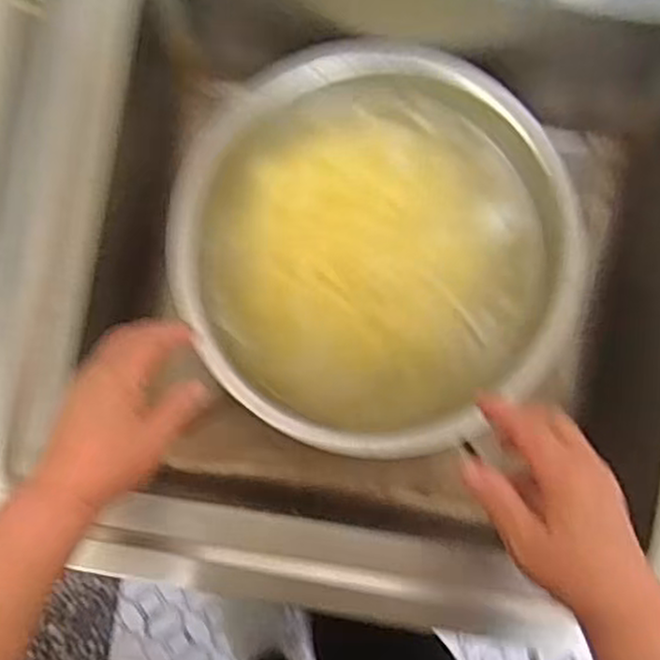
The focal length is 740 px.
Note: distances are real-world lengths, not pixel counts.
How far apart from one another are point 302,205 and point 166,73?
0.555 ft

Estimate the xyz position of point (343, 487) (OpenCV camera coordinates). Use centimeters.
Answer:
(1.2, 16.3, 74.3)

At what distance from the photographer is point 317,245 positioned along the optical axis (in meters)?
0.72

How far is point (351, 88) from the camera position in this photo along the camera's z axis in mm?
711

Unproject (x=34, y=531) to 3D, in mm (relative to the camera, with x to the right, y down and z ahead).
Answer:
(-161, 109, 379)

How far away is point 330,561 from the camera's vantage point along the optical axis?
0.65 m

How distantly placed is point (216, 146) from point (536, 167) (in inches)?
11.16

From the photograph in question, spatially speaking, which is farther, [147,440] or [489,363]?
[489,363]

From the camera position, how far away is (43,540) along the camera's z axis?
1.248ft

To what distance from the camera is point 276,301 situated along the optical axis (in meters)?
0.71

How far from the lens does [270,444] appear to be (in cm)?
75.6

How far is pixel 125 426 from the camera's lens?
42.9cm

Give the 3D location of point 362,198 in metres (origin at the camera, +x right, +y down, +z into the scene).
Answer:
(0.027, -0.117, 0.723)

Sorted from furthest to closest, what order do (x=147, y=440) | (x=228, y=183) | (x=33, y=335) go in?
1. (x=228, y=183)
2. (x=33, y=335)
3. (x=147, y=440)

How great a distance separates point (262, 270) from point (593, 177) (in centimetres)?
34.6

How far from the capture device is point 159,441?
447mm

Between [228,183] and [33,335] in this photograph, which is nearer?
[33,335]

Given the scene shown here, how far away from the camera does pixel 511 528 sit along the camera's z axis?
0.42 meters

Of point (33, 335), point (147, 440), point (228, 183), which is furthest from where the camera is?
point (228, 183)

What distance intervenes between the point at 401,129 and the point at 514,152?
103 mm

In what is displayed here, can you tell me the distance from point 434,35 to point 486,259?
19.6 cm

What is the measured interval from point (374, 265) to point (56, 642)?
97.2cm
